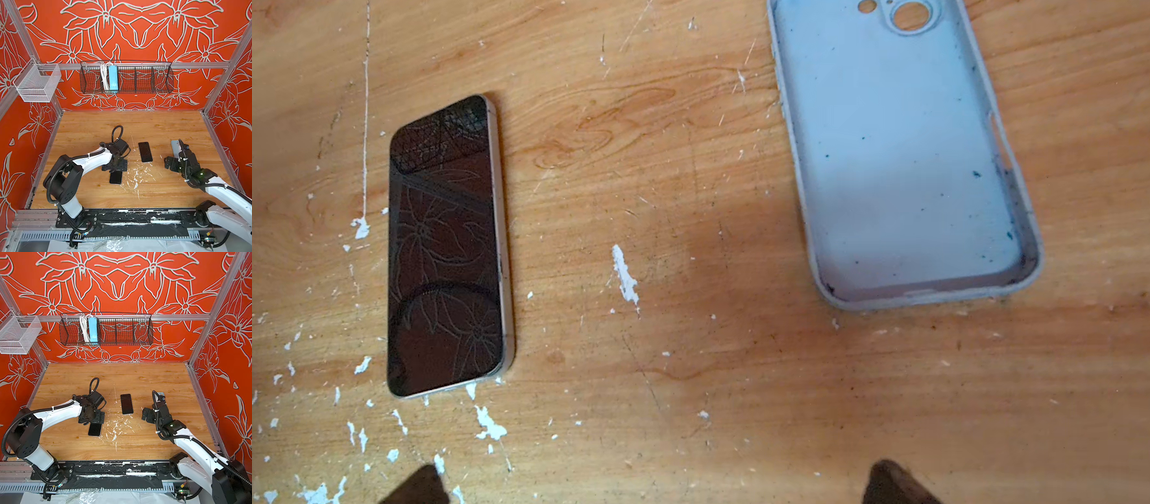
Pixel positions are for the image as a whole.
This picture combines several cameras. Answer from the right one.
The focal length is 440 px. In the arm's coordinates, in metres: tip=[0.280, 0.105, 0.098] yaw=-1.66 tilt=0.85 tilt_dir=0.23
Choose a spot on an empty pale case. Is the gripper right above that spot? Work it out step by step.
Empty pale case: pixel (896, 130)
Where the gripper would land: (725, 444)
Gap right in the picture ≈ 0.078 m
Gap up in the picture ≈ 0.113 m
Picture right, in the arm's axes = (cos(yaw), sin(yaw)) = (cos(-1.66), sin(-1.66)) = (-0.089, -0.996)
Picture up, in the arm's axes = (-sin(yaw), cos(yaw)) = (0.996, -0.089)
Move = gap right × picture right + gap up × picture up = 0.078 × (-0.089, -0.996) + 0.113 × (0.996, -0.089) = (0.106, -0.088) m
Goal = tip + move = (0.280, 0.105) + (0.106, -0.088) = (0.386, 0.017) m
Length of the move = √(0.106² + (-0.088)²) = 0.138 m
Lined up (within 0.02 m)? 0.138 ≥ 0.02, so no
